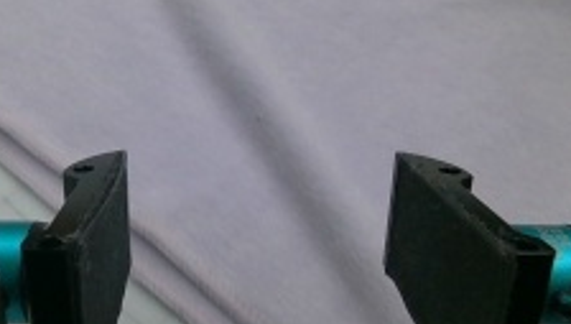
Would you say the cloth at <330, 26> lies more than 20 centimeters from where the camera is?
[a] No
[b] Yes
b
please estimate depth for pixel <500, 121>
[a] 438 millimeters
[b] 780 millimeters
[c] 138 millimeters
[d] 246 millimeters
d
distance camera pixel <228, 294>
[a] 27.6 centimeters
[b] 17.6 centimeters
b
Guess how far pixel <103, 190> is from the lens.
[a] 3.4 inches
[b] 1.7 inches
a
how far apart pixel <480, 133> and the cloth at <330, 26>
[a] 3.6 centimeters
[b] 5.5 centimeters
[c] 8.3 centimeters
c
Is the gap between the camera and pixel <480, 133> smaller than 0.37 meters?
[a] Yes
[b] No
a
